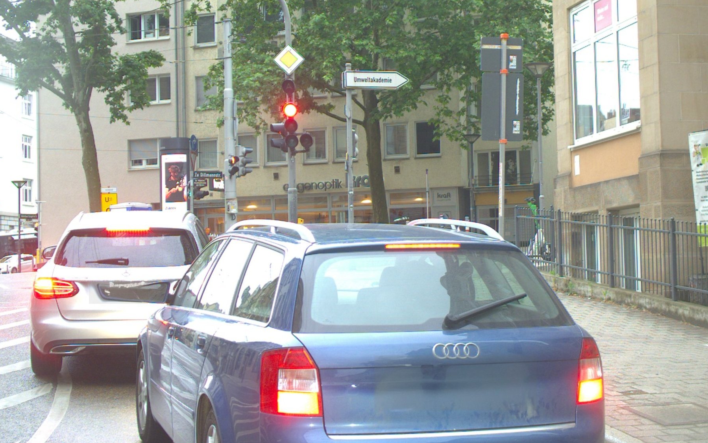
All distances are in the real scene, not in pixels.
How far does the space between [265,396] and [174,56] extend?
51.0 m

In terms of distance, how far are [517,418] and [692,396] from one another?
5273 millimetres

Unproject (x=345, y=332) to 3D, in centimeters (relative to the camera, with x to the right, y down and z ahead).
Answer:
(-3, 45, 553)

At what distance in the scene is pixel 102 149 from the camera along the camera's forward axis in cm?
5304

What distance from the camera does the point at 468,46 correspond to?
149ft

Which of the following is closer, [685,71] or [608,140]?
[685,71]

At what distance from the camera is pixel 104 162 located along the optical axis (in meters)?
53.1

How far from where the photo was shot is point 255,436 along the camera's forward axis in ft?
18.0

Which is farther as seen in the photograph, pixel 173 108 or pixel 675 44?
pixel 173 108

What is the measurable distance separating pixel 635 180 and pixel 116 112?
4867 cm

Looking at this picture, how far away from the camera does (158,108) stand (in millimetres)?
63892

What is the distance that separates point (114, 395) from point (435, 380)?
20.4 feet

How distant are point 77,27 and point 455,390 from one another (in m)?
49.7

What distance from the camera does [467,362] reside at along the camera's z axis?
5439mm

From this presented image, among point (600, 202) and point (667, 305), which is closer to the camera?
point (667, 305)

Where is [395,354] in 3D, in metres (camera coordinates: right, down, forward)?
(0.17, 0.53, 5.40)

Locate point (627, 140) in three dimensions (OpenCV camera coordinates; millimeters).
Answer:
(3935, -1159, 19382)

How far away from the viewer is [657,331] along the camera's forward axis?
48.9ft

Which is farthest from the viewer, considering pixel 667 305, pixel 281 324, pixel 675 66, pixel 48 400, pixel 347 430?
pixel 675 66

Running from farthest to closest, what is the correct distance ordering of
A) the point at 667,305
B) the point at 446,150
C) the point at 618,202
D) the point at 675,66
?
the point at 446,150, the point at 618,202, the point at 675,66, the point at 667,305

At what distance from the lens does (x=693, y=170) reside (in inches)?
699

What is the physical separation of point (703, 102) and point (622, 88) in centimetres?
374

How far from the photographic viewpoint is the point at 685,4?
58.7 ft
